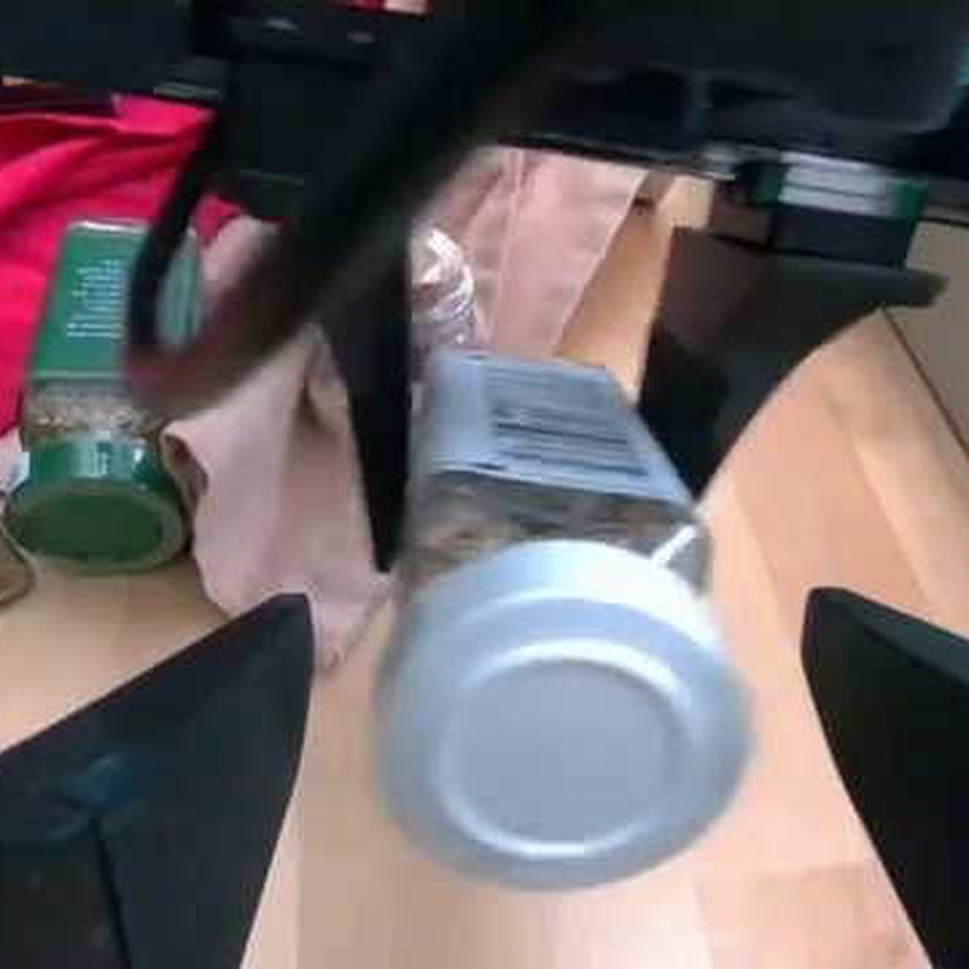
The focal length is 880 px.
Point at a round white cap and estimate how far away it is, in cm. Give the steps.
Pixel: (563, 722)
Endpoints: (378, 714), (749, 714)
Span in pixels = 749 - 378 = 371 px
Physical span: about 4.3 cm
Depth = focal length * physical span / span in pixels = 880 * 4.3 / 371 = 10.2 cm
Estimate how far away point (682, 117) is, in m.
0.132
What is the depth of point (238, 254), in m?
0.321
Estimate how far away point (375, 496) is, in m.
0.158
